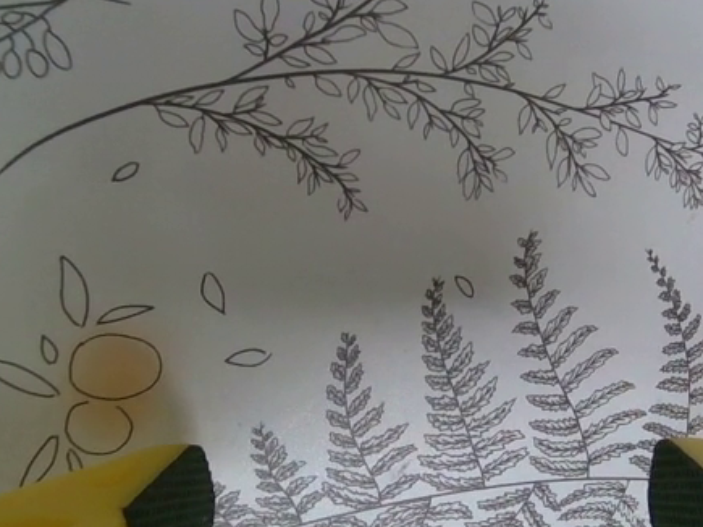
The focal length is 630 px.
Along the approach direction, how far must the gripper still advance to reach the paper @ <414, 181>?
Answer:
roughly 0.030 m
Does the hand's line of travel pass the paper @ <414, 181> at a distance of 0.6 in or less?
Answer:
no
